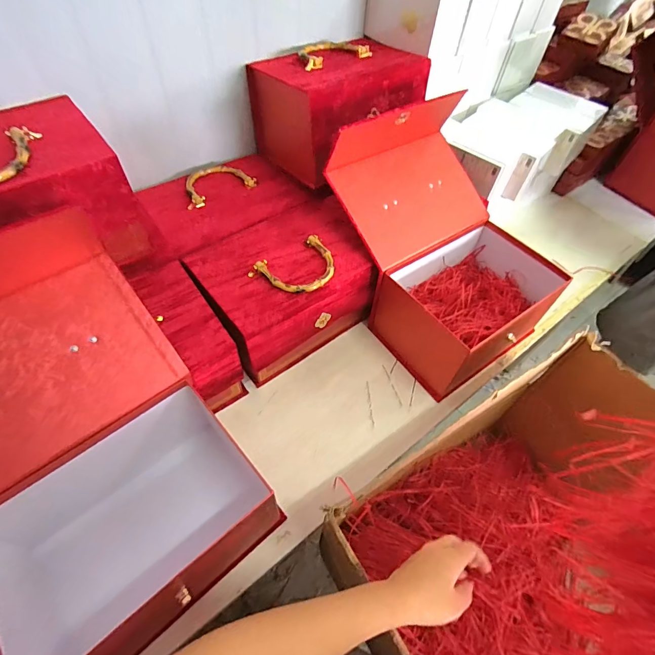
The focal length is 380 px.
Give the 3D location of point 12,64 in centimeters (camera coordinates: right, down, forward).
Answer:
(-44.7, -37.4, 53.4)

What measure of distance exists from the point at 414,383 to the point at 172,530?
472mm

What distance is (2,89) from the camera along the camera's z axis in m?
0.540

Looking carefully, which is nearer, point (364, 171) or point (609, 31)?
point (364, 171)

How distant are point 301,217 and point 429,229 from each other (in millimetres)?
251

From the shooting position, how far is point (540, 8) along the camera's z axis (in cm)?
86.7

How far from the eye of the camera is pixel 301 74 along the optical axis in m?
0.697

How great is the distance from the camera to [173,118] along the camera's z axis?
71.5cm

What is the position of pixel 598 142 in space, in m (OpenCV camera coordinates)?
(0.751, -0.513, 1.041)

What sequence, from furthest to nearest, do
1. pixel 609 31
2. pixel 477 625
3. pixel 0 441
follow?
pixel 609 31 > pixel 477 625 > pixel 0 441

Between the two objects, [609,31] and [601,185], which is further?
[601,185]

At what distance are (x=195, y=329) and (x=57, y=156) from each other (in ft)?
0.942

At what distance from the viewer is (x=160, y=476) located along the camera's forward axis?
0.589 meters

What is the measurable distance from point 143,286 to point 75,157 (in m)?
0.196

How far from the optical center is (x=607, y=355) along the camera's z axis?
2.003 feet

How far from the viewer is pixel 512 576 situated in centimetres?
62.2

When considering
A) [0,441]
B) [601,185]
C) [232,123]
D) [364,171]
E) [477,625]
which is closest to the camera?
[0,441]

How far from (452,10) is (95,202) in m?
0.737

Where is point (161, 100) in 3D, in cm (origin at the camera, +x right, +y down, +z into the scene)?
(-30.2, -41.4, 68.5)

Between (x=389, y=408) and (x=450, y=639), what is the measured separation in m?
0.339

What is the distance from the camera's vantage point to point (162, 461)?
0.594 m

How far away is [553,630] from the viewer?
0.574 m

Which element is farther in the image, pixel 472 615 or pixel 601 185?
pixel 601 185
